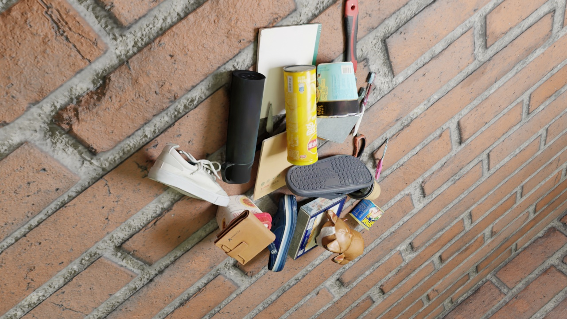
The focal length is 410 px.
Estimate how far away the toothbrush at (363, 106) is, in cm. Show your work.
Opposite edges: (373, 71), (352, 135)
Physical size across the line of sight ≈ 17.8 cm
Apparent size = √((373 − 352)² + (135 − 71)²) = 67 px
Distance = focal length × physical size ÷ apparent size = 410 × 17.8 ÷ 67 = 108.9 cm
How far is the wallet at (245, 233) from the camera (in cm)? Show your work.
Opposite edges: (261, 221), (227, 255)
Physical size across the line of sight ≈ 10.9 cm
Apparent size = √((261 − 227)² + (255 − 221)²) = 48 px
Distance = focal length × physical size ÷ apparent size = 410 × 10.9 ÷ 48 = 93.1 cm
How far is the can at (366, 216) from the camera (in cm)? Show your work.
Opposite edges: (357, 204), (376, 221)
Physical size across the line of sight ≈ 8.6 cm
Apparent size = √((376 − 357)² + (221 − 204)²) = 25 px
Distance = focal length × physical size ÷ apparent size = 410 × 8.6 ÷ 25 = 141.0 cm
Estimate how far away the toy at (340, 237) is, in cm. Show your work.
Opposite edges: (322, 225), (360, 255)
Physical size across the line of sight ≈ 14.2 cm
Apparent size = √((360 − 322)² + (255 − 225)²) = 48 px
Distance = focal length × physical size ÷ apparent size = 410 × 14.2 ÷ 48 = 121.3 cm
